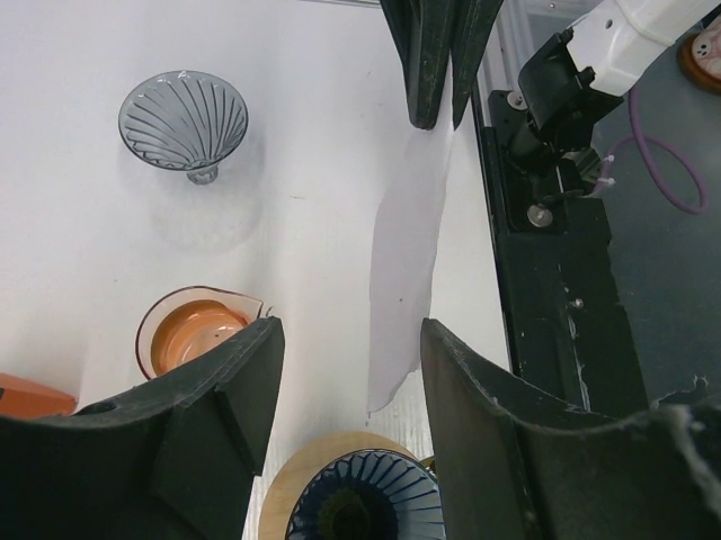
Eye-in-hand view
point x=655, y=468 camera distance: 1.3 in.
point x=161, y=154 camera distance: 16.3 in.
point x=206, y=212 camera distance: 17.7 in.
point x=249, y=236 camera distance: 17.5 in.
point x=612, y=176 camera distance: 21.2 in.
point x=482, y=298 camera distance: 18.0 in.
